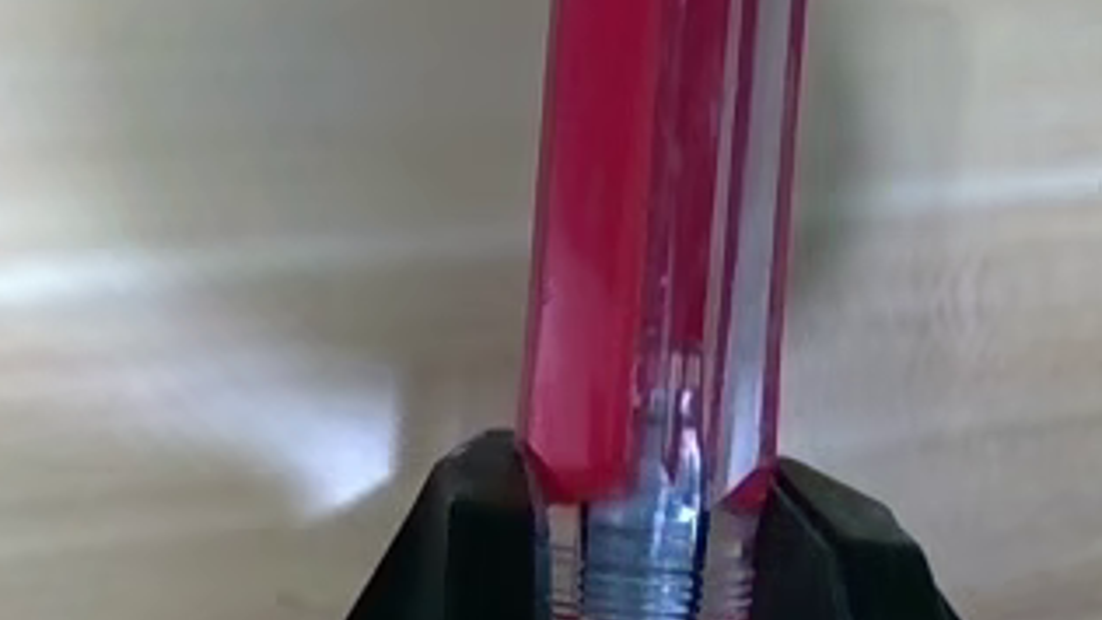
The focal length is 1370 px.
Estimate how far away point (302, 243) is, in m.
0.154
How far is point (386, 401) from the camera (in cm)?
15.4
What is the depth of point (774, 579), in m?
0.114
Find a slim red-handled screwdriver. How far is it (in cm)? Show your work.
Location: (669, 173)
Endpoints: (530, 306), (781, 325)
Size in pixels = sqrt((781 - 530)^2 + (325 - 306)^2) = 252 px
Physical size ≈ 2.2 cm
Depth = focal length * physical size / size in pixels = 1370 * 2.2 / 252 = 12.0 cm
